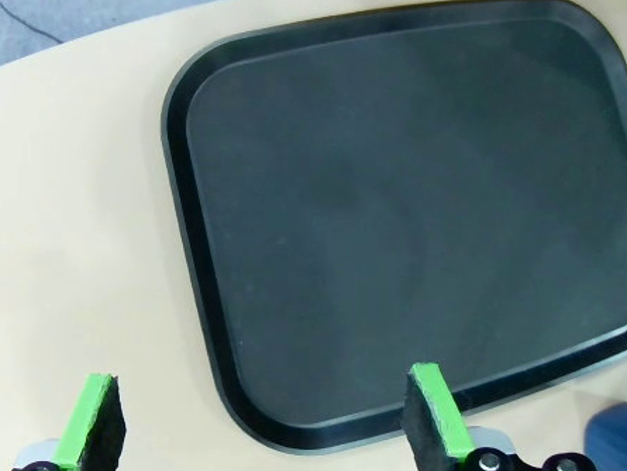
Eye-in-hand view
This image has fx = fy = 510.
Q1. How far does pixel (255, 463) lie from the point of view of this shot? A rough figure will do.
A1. That's 0.31 meters.

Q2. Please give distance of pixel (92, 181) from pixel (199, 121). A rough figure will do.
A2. It's about 0.08 meters.

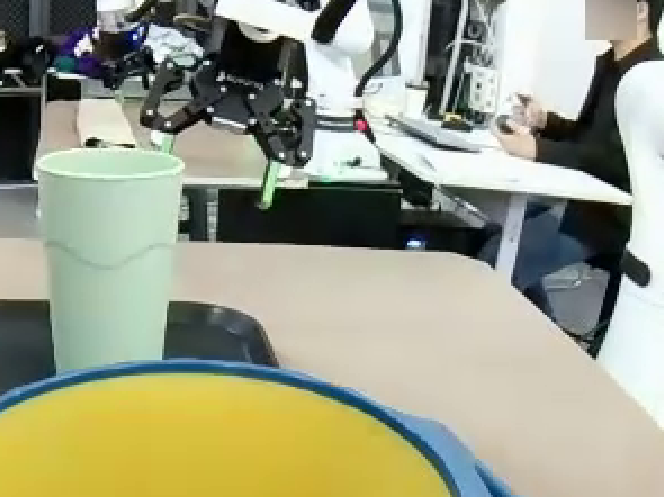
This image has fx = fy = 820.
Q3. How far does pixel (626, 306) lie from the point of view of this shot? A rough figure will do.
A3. That's 0.85 meters.

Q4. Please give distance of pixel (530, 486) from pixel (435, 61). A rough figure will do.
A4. It's about 4.76 meters.

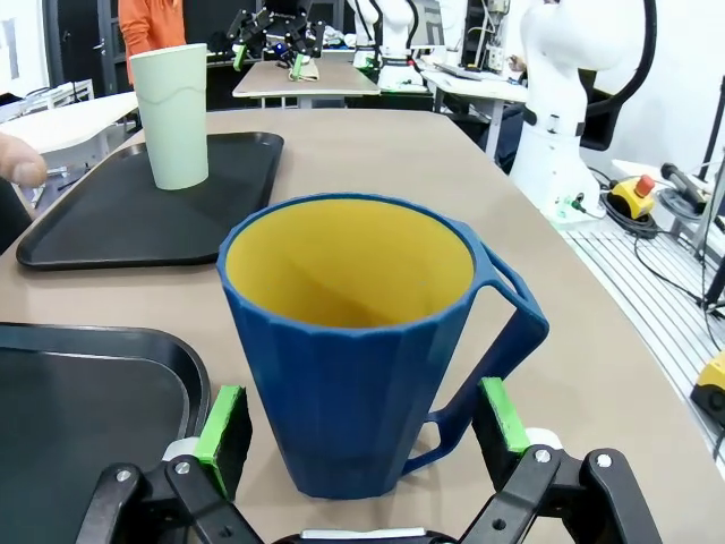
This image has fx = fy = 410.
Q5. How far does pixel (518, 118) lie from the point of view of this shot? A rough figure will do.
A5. That's 2.11 meters.

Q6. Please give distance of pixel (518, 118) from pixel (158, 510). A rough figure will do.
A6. It's about 2.44 meters.

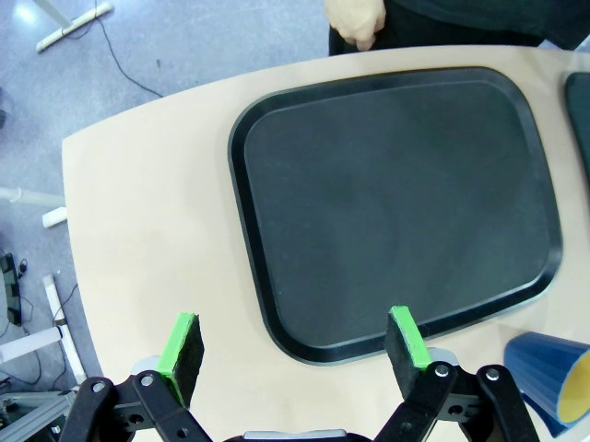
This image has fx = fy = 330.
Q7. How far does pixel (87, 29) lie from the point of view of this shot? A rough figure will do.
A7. That's 1.27 meters.

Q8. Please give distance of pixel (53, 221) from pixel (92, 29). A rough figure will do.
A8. It's about 0.99 meters.

